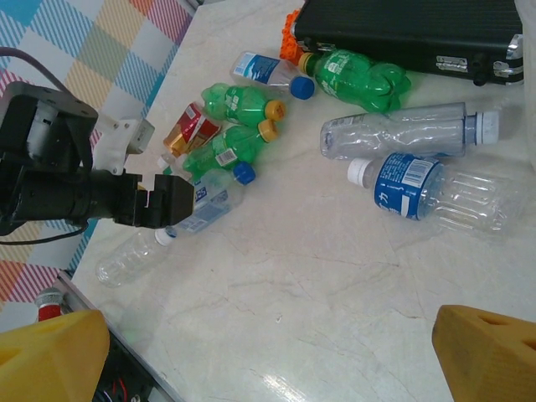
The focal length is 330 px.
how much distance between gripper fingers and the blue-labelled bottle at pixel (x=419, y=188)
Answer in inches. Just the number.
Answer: 10.3
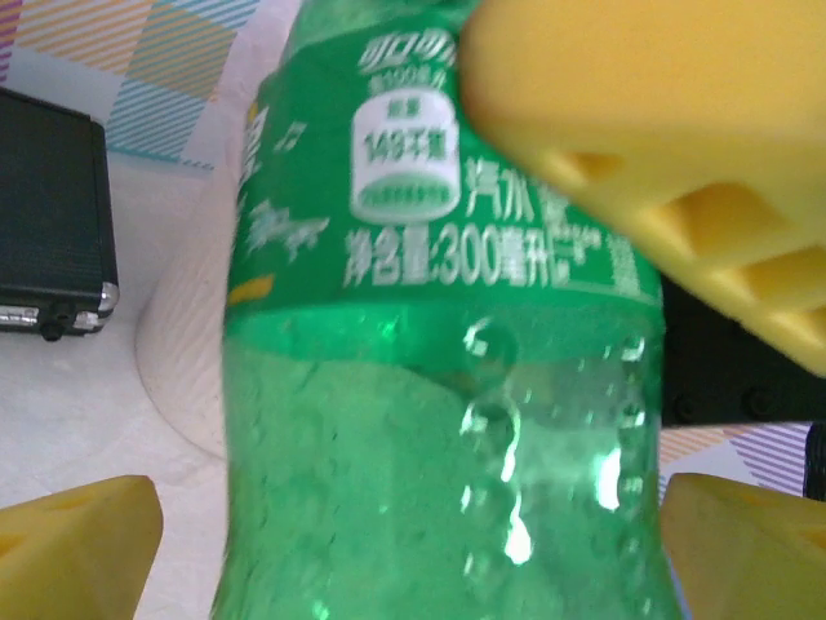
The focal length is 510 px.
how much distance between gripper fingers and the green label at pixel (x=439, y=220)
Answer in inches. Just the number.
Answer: 2.4
